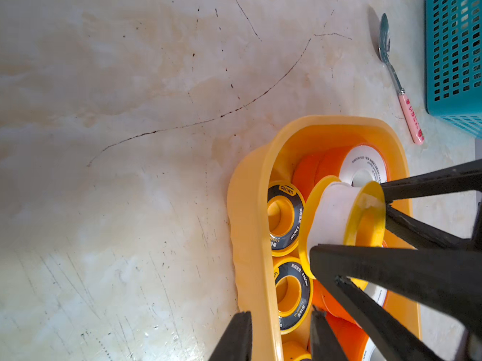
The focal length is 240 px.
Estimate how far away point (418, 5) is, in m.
0.390
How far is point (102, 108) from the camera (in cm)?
13.4
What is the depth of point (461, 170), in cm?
12.4
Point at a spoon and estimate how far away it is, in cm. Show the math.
Position in the image: (384, 36)
Endpoints: (380, 25), (416, 143)
Size in the image = √((416 - 380)² + (143 - 25)²) = 123 px
Physical size ≈ 16.1 cm
Depth = focal length · physical size / size in the image = 240 · 16.1 / 123 = 31.4 cm
